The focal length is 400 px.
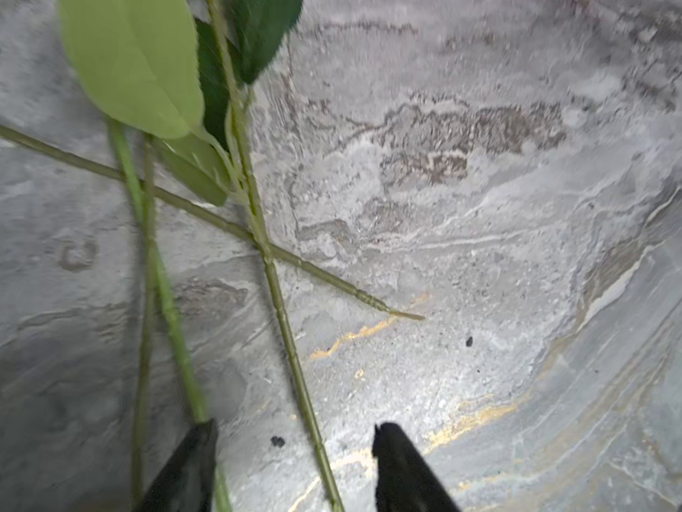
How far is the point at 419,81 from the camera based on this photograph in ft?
0.707

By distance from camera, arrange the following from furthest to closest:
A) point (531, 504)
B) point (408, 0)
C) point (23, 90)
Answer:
point (408, 0), point (531, 504), point (23, 90)

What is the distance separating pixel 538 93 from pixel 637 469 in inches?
7.43

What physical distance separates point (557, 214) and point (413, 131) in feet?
0.297

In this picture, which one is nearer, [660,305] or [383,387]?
[383,387]

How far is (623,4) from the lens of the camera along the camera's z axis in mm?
273

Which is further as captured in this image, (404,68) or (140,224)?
(404,68)

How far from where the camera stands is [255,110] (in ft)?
0.607

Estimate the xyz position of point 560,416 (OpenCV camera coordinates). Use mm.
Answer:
(104, 72, 208)

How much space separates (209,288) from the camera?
16.6 centimetres

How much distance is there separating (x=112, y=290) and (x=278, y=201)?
7.9cm

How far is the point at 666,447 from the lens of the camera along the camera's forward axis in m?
0.224

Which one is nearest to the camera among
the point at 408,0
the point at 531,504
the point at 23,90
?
the point at 23,90

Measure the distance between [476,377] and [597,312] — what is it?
79 mm

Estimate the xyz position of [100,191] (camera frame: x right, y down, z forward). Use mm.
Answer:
(-103, -26, 158)

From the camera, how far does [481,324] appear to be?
203 mm

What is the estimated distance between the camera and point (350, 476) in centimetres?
17.3

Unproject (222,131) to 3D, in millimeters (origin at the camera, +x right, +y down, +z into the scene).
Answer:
(-51, -50, 164)

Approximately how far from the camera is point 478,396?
0.197 meters

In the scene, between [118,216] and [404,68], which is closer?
[118,216]

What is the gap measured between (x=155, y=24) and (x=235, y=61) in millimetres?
51

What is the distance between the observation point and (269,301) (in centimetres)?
17.3

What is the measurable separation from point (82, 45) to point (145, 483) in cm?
14.5
